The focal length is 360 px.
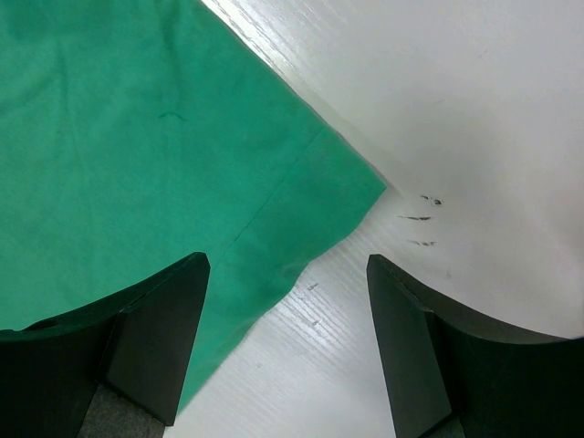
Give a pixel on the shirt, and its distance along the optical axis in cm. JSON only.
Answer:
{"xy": [138, 137], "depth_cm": 17.7}

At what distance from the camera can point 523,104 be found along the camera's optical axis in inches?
6.23

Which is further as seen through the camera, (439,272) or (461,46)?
(439,272)

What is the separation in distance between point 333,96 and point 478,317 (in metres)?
0.117

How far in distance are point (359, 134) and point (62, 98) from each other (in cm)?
14.7

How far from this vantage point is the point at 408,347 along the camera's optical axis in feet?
0.309

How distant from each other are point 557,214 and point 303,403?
176mm

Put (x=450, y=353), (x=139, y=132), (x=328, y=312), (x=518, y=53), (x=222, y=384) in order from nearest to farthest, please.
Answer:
1. (x=450, y=353)
2. (x=518, y=53)
3. (x=139, y=132)
4. (x=328, y=312)
5. (x=222, y=384)

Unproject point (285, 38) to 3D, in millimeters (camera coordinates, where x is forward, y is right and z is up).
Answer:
(160, -7, 80)

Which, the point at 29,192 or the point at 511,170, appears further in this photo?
the point at 29,192

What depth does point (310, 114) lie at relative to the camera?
0.163m

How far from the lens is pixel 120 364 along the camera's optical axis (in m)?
0.079

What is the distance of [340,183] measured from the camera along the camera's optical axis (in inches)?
6.54

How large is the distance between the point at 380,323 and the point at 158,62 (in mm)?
150

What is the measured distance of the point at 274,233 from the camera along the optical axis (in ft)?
0.600

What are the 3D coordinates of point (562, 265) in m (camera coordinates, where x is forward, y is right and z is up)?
(0.178, 0.132, -0.025)

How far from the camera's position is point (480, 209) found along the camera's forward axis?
174mm

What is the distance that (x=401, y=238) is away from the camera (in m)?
0.182
